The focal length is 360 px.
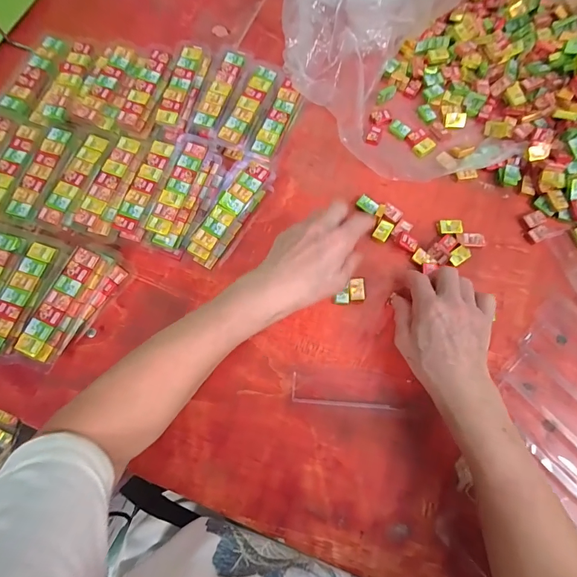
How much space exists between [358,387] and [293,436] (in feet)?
0.279

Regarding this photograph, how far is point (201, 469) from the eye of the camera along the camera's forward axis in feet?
1.179

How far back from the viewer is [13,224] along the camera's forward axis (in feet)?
1.381

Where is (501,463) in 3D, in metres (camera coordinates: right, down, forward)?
(0.170, 0.140, 0.287)

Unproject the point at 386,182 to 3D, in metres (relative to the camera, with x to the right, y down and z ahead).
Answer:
(0.124, -0.134, 0.455)

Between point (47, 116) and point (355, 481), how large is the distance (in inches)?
21.79

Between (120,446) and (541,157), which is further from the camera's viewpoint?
(541,157)

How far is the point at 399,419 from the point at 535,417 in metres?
0.140

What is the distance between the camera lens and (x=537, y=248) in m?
0.423

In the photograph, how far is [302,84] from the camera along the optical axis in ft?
1.490

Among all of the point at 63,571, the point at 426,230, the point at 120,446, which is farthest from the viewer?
the point at 426,230

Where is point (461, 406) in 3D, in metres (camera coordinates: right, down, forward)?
(0.147, 0.100, 0.305)

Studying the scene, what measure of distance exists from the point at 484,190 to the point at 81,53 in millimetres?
551

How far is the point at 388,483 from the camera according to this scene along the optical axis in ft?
1.169

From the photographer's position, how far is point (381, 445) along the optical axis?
36.7cm

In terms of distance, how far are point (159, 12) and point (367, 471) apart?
0.683 metres

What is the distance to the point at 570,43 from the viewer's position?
0.447 m

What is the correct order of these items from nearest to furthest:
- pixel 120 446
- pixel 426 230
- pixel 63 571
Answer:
1. pixel 63 571
2. pixel 120 446
3. pixel 426 230

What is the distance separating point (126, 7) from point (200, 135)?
28.2cm

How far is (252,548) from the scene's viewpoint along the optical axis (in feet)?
0.986

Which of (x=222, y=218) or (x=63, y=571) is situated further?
(x=222, y=218)

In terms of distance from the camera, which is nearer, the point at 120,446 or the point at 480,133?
the point at 120,446

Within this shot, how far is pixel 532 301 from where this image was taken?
40.9 cm
